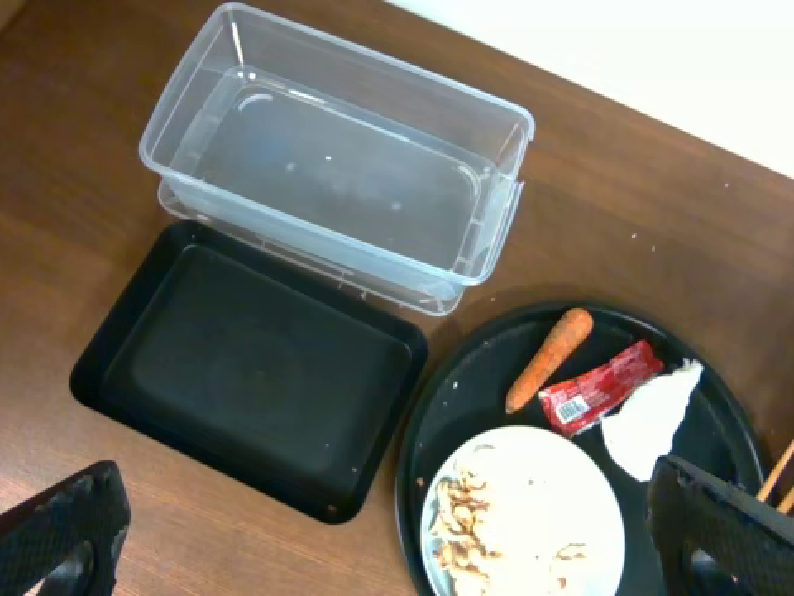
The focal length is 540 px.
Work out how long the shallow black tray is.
28.0 centimetres

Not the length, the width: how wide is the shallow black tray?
19.6 centimetres

